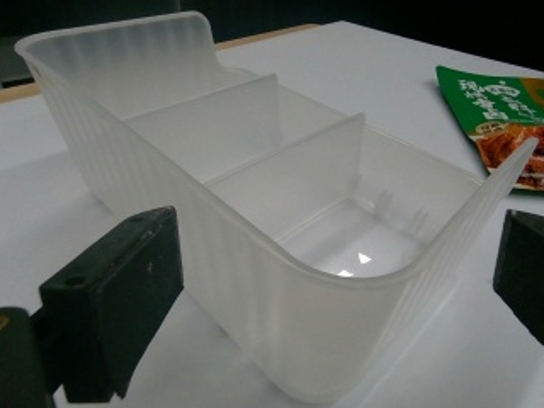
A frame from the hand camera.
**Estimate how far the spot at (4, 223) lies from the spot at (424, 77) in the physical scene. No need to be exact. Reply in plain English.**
Somewhere around 0.44 metres.

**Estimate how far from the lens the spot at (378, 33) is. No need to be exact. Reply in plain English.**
The depth is 0.59 metres.

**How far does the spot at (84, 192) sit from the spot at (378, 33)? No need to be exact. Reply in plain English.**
About 0.53 metres, straight-line.

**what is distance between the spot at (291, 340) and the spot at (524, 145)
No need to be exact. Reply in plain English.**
Roughly 0.11 metres in a straight line.

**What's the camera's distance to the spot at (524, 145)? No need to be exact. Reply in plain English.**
Depth: 0.13 metres.

